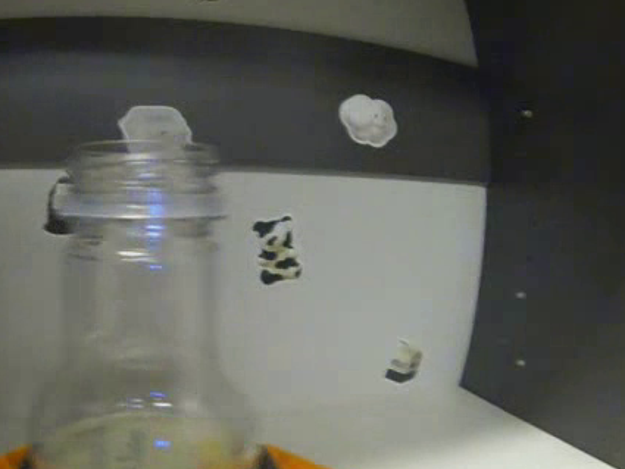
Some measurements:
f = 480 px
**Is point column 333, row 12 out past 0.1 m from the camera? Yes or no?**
yes

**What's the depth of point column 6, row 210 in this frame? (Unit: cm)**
I'd estimate 23.1 cm.

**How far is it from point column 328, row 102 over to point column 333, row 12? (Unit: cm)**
It comes to 8.2 cm.

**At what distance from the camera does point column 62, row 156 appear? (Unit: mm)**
It's 243 mm away.

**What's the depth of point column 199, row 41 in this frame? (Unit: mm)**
274 mm or so.

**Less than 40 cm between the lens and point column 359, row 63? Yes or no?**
yes

